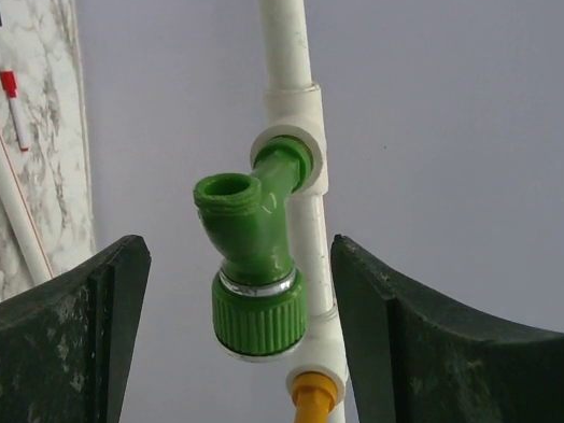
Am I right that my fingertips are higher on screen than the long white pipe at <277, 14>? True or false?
false
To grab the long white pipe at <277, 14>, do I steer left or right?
right
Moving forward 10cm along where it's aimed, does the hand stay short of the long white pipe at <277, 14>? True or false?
true
